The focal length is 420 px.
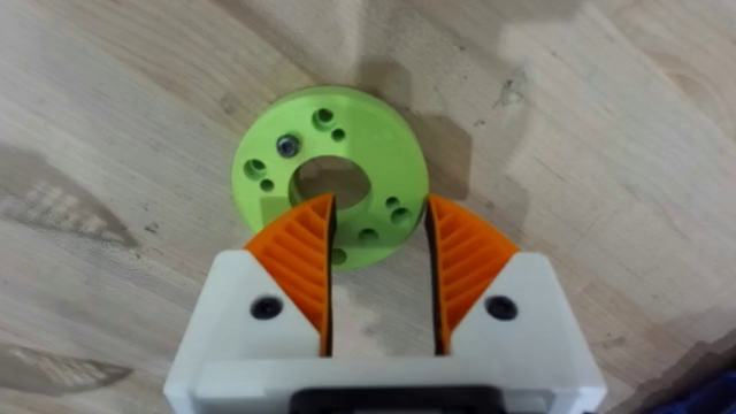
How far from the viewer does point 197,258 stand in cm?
23.1

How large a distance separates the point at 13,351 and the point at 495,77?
32.9 cm

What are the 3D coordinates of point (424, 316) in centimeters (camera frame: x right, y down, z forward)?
(3.1, 6.9, 25.1)

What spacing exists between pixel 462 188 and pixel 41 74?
0.20m

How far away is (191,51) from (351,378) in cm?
15.1

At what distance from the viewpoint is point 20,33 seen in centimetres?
17.7

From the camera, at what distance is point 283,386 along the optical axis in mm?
109

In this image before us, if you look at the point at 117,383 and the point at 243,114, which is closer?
the point at 243,114

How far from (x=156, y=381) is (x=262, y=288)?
191 millimetres

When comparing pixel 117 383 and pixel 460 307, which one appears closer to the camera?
pixel 460 307

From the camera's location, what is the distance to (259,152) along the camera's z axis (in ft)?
0.59

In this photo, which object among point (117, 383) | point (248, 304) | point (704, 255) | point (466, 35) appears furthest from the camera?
point (117, 383)

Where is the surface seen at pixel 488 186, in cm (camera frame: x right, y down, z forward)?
(5.8, -0.7, 21.2)

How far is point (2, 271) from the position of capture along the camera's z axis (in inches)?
9.27

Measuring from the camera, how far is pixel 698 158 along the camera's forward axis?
206 mm

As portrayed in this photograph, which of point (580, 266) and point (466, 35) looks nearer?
point (466, 35)

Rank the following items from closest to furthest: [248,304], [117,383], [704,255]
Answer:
[248,304] < [704,255] < [117,383]

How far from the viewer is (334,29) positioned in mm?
177

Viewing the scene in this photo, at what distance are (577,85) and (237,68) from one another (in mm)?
152

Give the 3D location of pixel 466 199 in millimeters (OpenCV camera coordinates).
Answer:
(47, -1, 215)

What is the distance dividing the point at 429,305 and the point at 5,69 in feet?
0.77

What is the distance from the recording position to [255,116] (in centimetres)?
19.4

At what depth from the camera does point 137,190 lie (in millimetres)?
211
